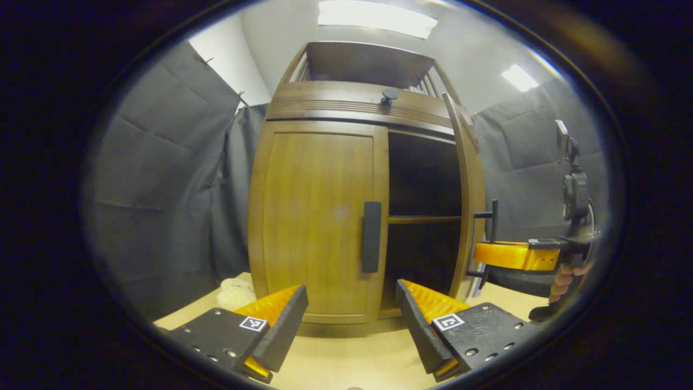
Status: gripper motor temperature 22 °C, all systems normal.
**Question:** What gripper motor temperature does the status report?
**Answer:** 22 °C

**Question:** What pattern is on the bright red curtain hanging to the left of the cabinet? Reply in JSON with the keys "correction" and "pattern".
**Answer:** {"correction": "The curtain on the left is dark grey, not bright red.", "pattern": "none, it looks plain"}

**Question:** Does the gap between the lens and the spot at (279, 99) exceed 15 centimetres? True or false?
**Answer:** True.

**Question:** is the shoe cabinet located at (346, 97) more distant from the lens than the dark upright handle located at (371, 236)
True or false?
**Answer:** True.

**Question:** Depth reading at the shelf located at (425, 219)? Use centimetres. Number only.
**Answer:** 32.0

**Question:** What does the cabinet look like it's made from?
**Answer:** Brown wood

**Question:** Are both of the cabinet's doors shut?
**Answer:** No, the right-hand door is standing open.

